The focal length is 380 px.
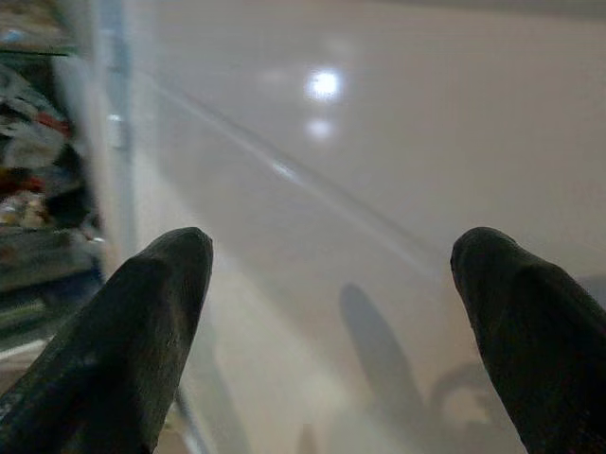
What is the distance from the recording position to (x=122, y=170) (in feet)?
1.47

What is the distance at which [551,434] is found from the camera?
0.07 meters

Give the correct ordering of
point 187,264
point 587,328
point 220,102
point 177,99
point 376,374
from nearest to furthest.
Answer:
point 587,328, point 187,264, point 376,374, point 220,102, point 177,99

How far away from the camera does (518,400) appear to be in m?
0.07

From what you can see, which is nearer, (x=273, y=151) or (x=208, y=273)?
(x=208, y=273)

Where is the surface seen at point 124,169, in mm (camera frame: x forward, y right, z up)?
(445, -207, 61)

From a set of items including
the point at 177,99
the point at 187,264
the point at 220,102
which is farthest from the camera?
the point at 177,99

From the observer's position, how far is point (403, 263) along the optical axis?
15.4cm

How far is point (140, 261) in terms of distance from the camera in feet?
0.24

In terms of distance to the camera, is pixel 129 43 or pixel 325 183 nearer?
pixel 325 183

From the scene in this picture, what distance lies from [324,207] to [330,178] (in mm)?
16

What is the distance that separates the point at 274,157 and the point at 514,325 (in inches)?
6.38

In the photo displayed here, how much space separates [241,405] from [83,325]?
0.30 m

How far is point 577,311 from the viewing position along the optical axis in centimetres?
6.4

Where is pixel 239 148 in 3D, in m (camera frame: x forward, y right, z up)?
(0.242, -0.040, 0.047)

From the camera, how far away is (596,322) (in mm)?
62

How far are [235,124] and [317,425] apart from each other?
193 millimetres

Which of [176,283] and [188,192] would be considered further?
[188,192]

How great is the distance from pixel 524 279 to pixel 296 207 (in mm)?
143

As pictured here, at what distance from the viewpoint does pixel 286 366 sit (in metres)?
0.25

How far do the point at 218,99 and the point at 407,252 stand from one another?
6.55 inches

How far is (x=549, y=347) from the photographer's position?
65 millimetres

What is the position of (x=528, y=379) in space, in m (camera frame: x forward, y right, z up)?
(0.071, 0.042, -0.029)
